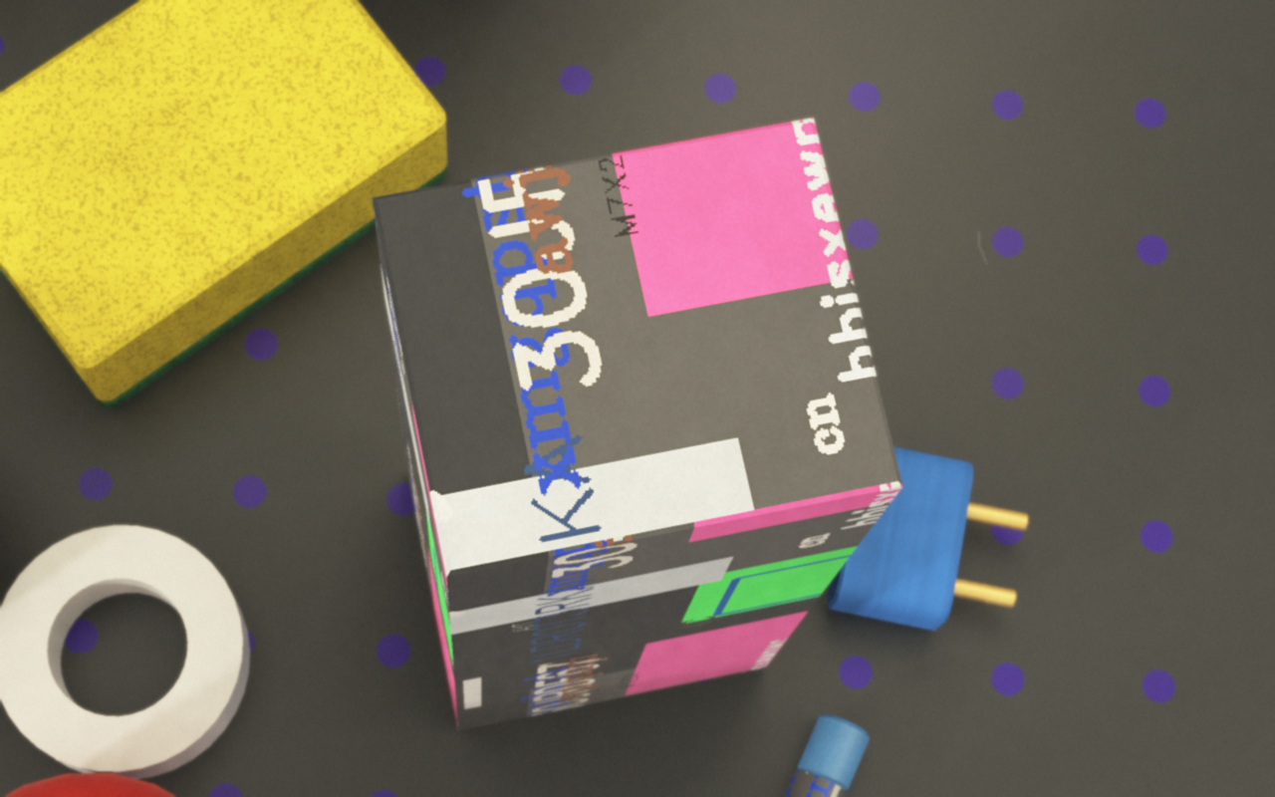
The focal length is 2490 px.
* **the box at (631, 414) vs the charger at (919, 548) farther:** the charger
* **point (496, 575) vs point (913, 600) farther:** point (913, 600)
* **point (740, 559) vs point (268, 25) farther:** point (268, 25)
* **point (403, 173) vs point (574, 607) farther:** point (403, 173)
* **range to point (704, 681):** 60 centimeters
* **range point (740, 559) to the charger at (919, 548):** 16 centimeters
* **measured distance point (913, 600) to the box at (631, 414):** 20 centimeters
